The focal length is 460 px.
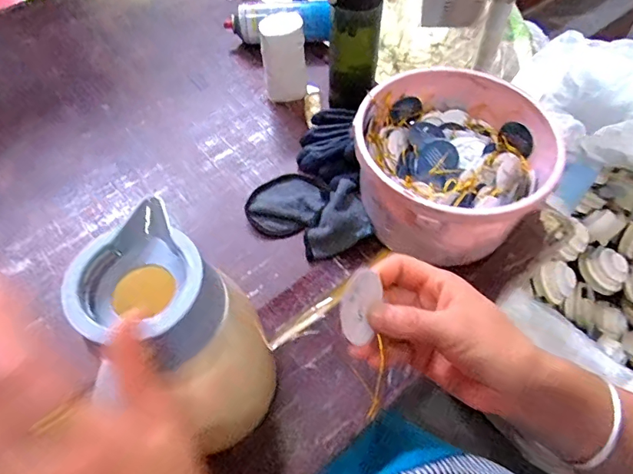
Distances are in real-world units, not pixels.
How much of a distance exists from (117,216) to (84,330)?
0.371 m

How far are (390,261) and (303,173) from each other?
1.088ft

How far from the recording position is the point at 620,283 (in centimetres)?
78.5

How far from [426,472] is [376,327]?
0.806ft

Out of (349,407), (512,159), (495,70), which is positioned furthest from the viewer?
(495,70)

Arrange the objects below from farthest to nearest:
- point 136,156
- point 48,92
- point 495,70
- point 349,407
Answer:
point 495,70 → point 48,92 → point 136,156 → point 349,407

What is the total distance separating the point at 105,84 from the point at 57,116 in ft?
0.315

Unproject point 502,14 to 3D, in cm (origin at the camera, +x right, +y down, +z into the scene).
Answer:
(33.5, -39.9, 81.9)

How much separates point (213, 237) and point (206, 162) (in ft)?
0.451

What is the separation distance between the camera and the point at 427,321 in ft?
0.990

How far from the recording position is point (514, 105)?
21.62 inches

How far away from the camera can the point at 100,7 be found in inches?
35.13

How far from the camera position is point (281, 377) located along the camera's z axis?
1.590ft

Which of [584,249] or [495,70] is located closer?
[584,249]

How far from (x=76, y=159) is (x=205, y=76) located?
0.827 feet

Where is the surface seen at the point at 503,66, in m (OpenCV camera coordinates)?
(0.589, -0.537, 1.433)

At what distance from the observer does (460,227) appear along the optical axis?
47.0 centimetres

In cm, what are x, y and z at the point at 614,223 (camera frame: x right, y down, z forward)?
(52.3, -2.4, 79.5)

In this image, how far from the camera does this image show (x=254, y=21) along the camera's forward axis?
0.785 m

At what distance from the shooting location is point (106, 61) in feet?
2.668

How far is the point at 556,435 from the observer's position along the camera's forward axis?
0.308 m

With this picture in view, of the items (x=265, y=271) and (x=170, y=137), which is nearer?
(x=265, y=271)

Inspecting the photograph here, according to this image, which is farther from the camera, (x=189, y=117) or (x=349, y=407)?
(x=189, y=117)
